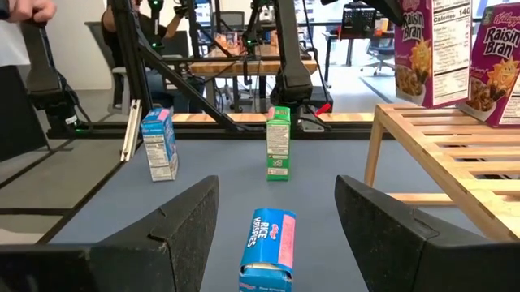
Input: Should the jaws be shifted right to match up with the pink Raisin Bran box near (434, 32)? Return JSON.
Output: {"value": true}
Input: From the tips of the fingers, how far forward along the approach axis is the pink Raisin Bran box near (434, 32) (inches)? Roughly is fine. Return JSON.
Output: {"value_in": 7}
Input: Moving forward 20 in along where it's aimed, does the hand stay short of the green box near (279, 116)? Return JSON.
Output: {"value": false}
